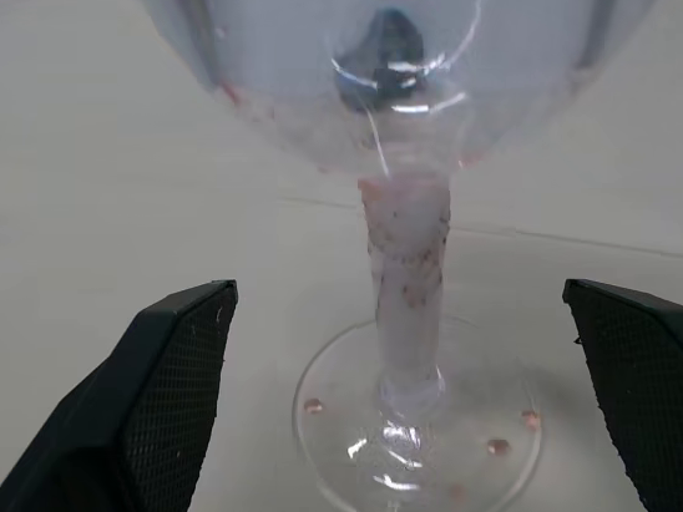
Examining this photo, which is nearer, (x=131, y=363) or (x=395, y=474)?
(x=131, y=363)

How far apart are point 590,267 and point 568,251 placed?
0.012 metres

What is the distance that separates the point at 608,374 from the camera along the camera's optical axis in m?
0.086

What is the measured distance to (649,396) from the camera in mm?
74

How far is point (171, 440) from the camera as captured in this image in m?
0.068

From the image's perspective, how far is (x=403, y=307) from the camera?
11.4 cm

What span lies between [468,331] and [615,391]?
0.099 meters

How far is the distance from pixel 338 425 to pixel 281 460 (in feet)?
0.070

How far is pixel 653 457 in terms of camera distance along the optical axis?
73 millimetres

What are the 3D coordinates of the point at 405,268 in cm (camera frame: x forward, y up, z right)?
(10.4, -0.3, 1.4)

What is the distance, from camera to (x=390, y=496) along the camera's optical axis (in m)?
0.147

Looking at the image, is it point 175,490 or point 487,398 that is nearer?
point 175,490

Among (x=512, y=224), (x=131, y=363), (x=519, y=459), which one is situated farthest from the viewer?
(x=512, y=224)

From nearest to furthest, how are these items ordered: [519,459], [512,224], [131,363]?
[131,363] → [519,459] → [512,224]

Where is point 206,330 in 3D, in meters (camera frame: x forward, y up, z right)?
(0.084, -0.013, -0.023)

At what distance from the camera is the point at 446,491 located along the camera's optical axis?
0.482ft

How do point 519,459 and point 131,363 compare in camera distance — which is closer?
point 131,363

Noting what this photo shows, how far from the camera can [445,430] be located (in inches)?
6.29

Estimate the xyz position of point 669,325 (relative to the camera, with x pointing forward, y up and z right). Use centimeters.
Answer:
(7.1, -1.0, 4.8)

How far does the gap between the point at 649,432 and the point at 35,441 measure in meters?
0.085

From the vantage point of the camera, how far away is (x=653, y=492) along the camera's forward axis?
7.3 centimetres

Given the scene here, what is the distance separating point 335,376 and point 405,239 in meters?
0.092
